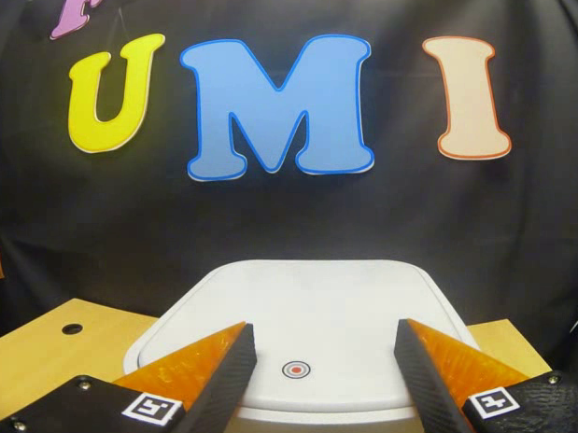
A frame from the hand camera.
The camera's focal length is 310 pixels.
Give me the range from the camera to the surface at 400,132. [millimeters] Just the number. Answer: 457
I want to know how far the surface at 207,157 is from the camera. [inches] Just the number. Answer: 19.6
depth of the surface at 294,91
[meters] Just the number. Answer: 0.458
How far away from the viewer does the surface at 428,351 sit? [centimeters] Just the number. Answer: 11.3
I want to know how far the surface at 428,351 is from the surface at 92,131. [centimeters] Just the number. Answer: 69.4
